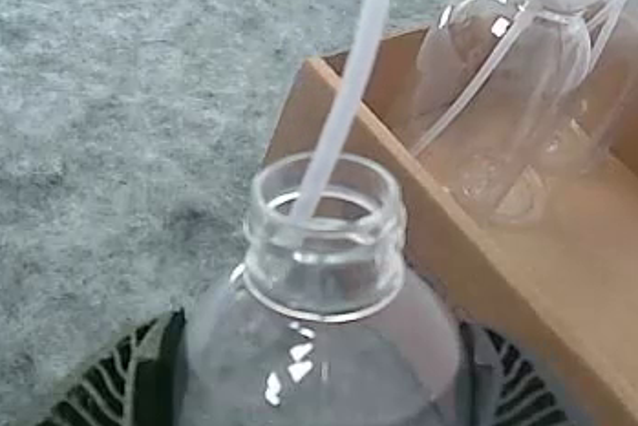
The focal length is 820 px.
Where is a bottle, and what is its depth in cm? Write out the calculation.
Pixel: (324, 373)
Opposite edges: (181, 383), (467, 383)
Size in pixels = 467 - 181 = 286 px
Actual size ≈ 4.1 cm
Depth = focal length * actual size / size in pixels = 820 * 4.1 / 286 = 11.8 cm
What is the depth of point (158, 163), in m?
0.269
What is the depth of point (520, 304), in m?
0.201
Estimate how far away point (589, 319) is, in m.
0.280
